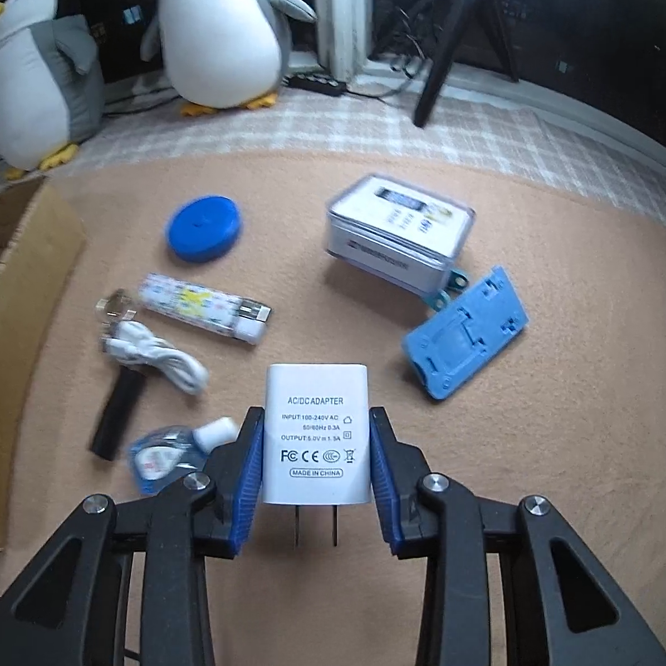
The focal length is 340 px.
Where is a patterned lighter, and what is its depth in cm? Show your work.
Location: (202, 307)
Endpoints: (196, 327), (208, 288)
Size in the image = √((208 - 196)² + (327 - 288)²) = 41 px
Physical size ≈ 2.2 cm
Distance = focal length · physical size / size in the image = 340 · 2.2 / 41 = 18.2 cm
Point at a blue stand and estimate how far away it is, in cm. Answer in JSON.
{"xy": [467, 332], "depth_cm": 16.2}
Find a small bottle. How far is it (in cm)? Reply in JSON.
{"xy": [169, 452], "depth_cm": 14.0}
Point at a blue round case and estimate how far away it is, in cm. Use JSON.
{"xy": [204, 228], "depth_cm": 20.1}
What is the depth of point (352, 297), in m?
0.189
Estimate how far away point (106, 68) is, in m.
0.316
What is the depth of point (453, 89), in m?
0.302
